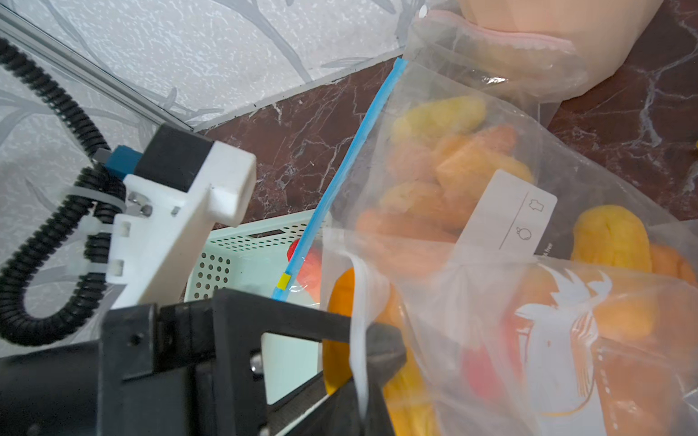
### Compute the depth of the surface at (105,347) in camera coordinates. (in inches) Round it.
Roughly 4 in from the viewpoint.

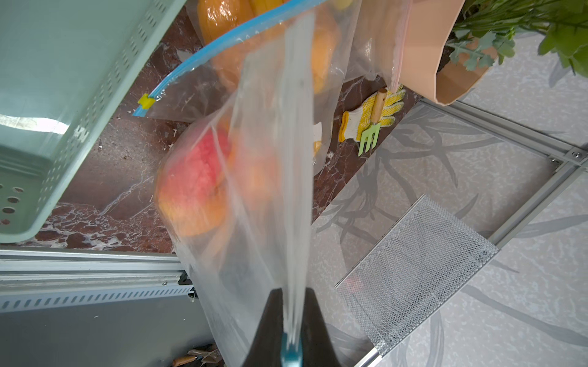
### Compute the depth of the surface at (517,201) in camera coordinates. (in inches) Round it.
Roughly 20 in from the viewpoint.

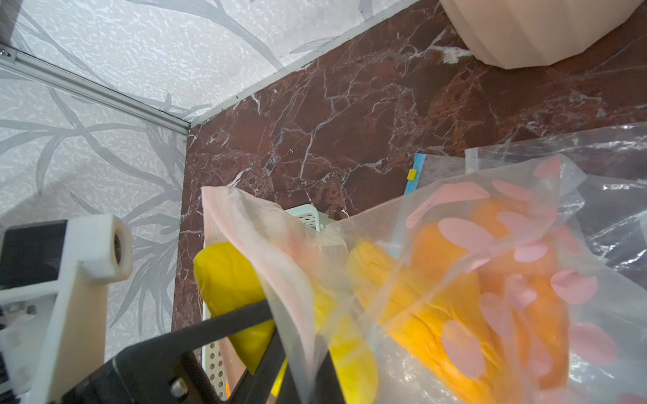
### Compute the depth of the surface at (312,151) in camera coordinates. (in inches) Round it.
Roughly 18 in from the viewpoint.

